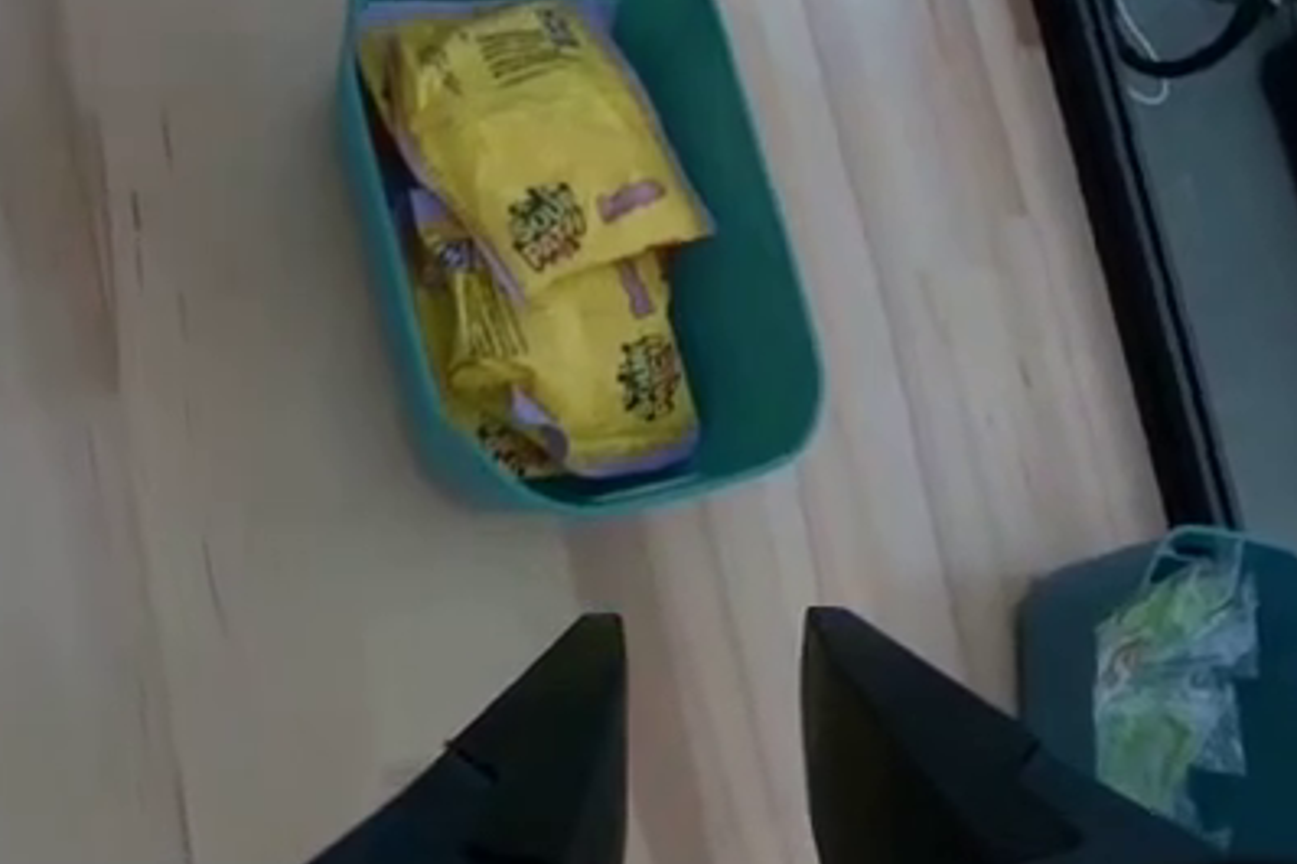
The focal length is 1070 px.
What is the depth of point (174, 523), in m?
0.258
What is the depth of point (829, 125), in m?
0.387
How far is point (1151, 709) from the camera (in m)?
0.347
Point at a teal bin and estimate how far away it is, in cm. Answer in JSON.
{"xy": [741, 304], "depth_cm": 29.8}
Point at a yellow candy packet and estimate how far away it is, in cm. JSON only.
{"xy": [529, 135], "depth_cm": 27.0}
